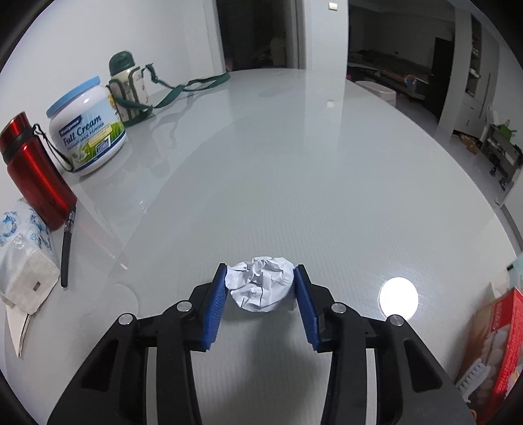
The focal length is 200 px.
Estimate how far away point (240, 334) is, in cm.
11.0
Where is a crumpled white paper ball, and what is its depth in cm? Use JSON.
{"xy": [260, 283], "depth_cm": 10.6}
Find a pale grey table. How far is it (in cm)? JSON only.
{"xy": [294, 170], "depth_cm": 20.3}
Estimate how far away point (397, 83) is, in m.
2.750
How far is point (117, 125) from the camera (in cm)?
26.1
